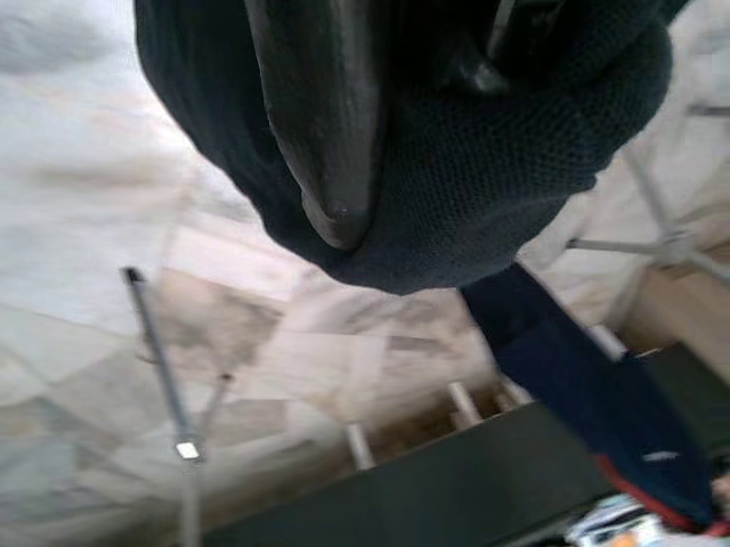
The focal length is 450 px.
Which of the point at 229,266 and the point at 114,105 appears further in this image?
the point at 229,266

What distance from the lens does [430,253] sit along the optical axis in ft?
0.269

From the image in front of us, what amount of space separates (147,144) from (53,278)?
0.345 m

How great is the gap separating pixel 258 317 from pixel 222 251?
0.229 metres

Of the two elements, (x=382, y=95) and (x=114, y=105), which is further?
(x=114, y=105)

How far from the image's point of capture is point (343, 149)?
0.066 meters

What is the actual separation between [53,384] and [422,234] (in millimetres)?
1264

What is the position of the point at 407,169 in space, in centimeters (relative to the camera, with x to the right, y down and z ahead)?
(0.6, -1.7, 7.0)

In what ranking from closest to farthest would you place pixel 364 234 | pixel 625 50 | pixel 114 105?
pixel 625 50, pixel 364 234, pixel 114 105

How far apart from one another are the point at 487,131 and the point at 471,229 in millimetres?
17

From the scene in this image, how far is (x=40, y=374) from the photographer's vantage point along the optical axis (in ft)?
3.382

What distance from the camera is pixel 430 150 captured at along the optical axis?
0.066 m

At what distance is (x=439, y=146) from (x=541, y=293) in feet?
2.841

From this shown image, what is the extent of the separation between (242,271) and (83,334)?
370 mm

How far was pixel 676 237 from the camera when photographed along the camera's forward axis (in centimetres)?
94.6

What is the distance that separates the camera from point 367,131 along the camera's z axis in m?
0.064

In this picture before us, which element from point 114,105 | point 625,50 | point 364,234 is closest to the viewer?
point 625,50

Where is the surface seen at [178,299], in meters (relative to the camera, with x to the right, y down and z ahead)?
(-0.417, 0.043, 1.015)

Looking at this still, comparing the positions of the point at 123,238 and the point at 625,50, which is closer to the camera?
the point at 625,50

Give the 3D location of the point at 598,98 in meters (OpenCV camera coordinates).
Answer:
(0.031, -0.024, 0.061)

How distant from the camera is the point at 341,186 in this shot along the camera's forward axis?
72mm

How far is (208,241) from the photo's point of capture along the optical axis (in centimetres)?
94.2

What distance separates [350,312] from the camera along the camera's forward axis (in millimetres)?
1237
